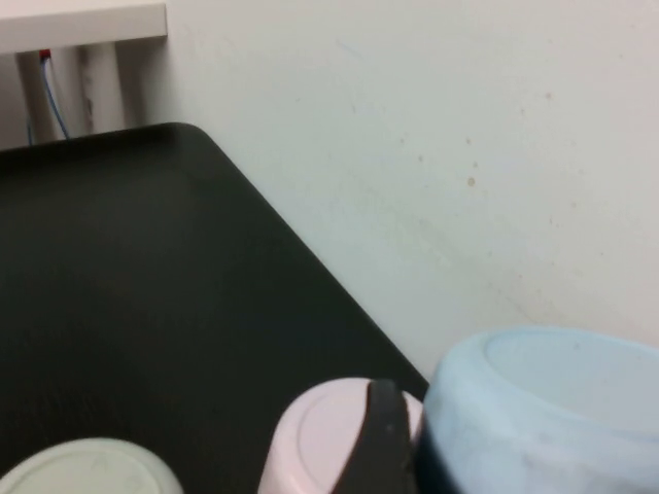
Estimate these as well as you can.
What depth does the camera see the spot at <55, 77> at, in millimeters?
The depth is 665 mm.
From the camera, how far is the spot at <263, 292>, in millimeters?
Estimated at 408 mm.
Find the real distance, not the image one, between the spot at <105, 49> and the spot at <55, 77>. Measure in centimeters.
roughly 7.3 cm
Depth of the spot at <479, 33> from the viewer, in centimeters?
I'd estimate 27.1 cm.
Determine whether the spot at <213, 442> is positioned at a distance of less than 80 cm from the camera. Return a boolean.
True
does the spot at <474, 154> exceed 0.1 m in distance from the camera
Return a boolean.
True
